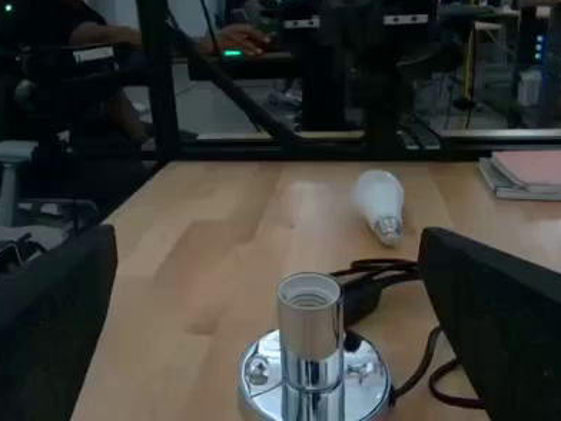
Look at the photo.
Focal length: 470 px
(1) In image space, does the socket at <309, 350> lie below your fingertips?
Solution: Yes.
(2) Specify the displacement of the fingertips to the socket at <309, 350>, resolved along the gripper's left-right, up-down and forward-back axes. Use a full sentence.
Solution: To land the fingertips on the socket at <309, 350>, translate the gripper 39 mm to the right, 137 mm down and 118 mm forward.
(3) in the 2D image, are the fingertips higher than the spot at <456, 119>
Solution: No.
